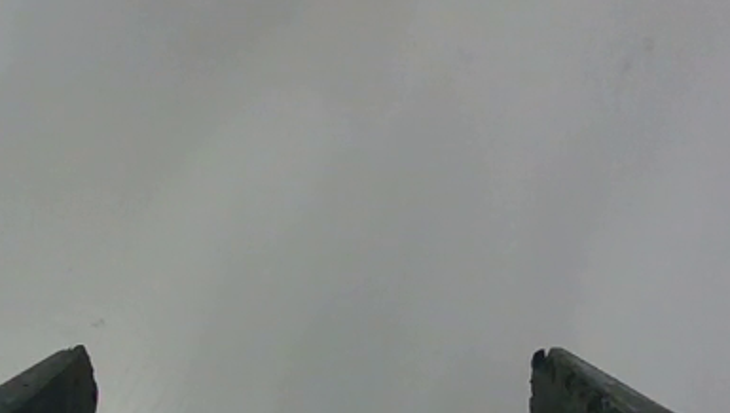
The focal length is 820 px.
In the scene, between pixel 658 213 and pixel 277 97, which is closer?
pixel 658 213

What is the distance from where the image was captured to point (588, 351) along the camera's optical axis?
12.30 inches

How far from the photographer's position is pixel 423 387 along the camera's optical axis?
306 millimetres

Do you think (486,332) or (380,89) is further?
(380,89)

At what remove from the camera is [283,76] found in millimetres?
367

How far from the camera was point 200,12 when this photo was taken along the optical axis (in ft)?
1.255

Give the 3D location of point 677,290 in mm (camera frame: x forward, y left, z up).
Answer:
(323, -121, -33)

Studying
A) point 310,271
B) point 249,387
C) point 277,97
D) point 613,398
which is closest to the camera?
point 613,398

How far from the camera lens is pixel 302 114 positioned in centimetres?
35.8

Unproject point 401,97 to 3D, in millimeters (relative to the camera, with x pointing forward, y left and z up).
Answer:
(362, -15, 47)

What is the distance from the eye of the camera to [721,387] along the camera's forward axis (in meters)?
0.307

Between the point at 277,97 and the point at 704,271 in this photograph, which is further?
the point at 277,97

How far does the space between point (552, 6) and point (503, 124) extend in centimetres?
6.6

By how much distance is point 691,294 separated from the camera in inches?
12.71

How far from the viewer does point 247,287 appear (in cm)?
32.3

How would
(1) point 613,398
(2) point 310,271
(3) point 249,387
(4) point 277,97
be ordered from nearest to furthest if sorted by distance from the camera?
(1) point 613,398
(3) point 249,387
(2) point 310,271
(4) point 277,97

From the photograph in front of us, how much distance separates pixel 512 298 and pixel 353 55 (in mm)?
130

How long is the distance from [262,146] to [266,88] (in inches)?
1.16

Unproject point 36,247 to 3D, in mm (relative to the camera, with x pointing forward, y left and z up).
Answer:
(331, 136, -17)

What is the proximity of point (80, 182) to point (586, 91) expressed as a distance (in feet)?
0.722

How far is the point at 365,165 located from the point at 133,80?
112 millimetres

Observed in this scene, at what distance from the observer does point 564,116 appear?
35.7 cm

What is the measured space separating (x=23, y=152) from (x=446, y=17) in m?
0.197
